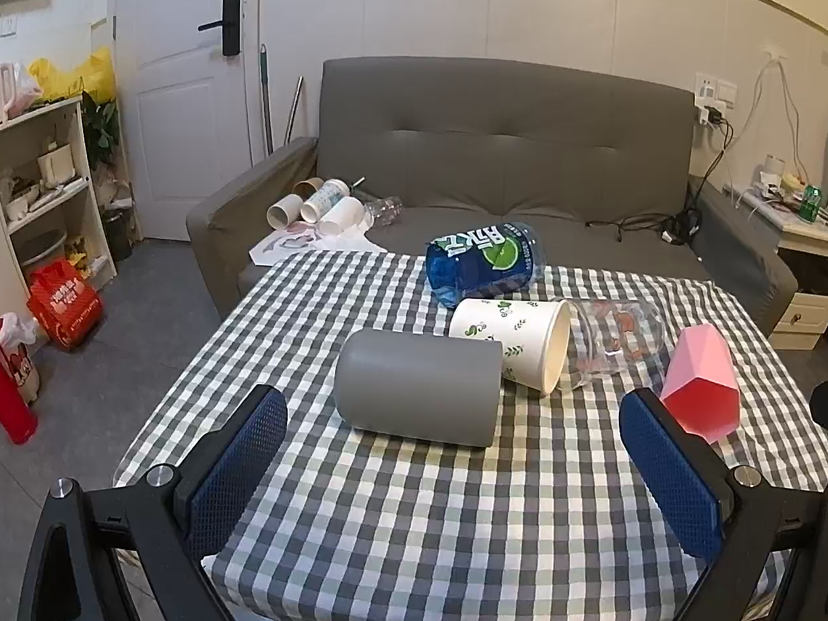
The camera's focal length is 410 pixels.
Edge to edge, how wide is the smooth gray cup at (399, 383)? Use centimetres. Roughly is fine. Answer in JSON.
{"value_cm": 7}

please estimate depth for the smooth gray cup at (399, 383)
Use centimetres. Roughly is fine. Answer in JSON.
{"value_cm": 23}

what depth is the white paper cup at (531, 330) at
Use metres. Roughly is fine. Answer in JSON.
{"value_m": 0.28}

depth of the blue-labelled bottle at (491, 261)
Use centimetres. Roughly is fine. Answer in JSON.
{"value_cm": 39}

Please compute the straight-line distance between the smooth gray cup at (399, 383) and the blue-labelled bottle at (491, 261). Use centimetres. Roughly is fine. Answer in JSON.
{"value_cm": 19}

